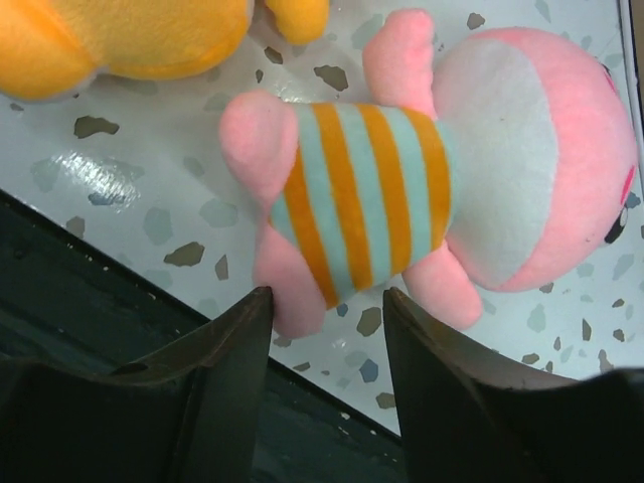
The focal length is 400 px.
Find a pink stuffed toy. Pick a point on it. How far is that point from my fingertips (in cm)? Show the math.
Where the fingertips would meet: at (326, 295), depth ≈ 14.9 cm
Pink stuffed toy: at (484, 173), depth ≈ 15.3 cm
Ahead = object depth − fingertip depth = 15.3 − 14.9 = 0.4 cm
Right of the fingertips ≈ 6.1 cm
Down from the fingertips ≈ -4.7 cm
Straight-line distance = √(ahead² + right² + down²) = √(0.4² + 6.1² + (-4.7)²) = 7.7 cm
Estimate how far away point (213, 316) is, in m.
0.215
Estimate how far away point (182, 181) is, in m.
0.198
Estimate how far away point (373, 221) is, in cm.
15.0
